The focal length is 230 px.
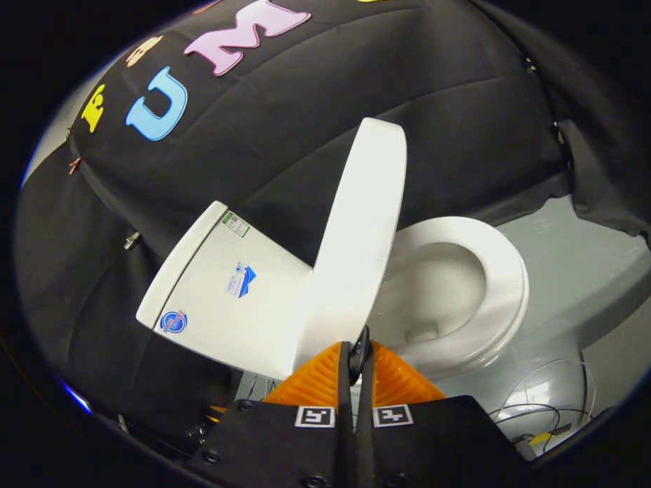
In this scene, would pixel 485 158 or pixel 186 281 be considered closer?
pixel 186 281

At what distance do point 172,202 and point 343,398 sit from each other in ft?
3.85

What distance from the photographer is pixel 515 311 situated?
0.729 feet

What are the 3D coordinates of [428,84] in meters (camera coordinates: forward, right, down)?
(0.479, 0.295, -0.579)

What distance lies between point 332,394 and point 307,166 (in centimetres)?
78.0

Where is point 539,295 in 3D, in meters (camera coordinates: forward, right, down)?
(0.471, 0.685, 0.194)

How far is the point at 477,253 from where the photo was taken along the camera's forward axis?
1.085 feet

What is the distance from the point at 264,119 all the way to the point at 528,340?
1163mm

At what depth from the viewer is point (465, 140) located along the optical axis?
599mm

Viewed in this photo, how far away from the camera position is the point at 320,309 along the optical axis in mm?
131

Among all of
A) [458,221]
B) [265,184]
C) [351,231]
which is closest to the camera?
[351,231]

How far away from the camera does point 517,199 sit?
0.71 meters

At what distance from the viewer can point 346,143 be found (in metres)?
0.68

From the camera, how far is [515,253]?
0.892ft

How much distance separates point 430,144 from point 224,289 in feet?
2.53

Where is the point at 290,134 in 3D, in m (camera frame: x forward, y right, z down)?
(0.672, -0.127, -0.417)

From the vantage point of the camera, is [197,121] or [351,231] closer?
[351,231]

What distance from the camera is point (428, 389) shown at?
0.07 m

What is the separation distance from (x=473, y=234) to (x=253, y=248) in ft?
1.61

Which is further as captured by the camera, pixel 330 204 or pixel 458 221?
pixel 330 204

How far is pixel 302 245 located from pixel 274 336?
0.61 metres

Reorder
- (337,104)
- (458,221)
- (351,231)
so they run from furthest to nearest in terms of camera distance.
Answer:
(337,104)
(458,221)
(351,231)

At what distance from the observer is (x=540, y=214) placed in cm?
65.2
